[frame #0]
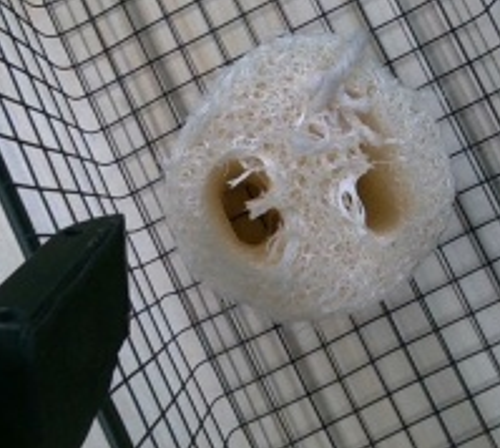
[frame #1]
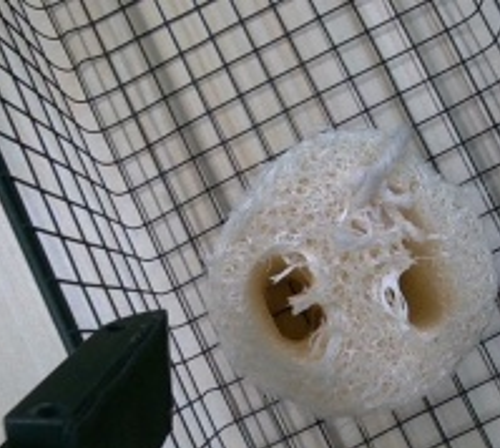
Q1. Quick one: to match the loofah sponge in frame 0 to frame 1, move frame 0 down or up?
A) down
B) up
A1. A) down

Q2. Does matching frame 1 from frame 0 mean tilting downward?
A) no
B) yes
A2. A) no

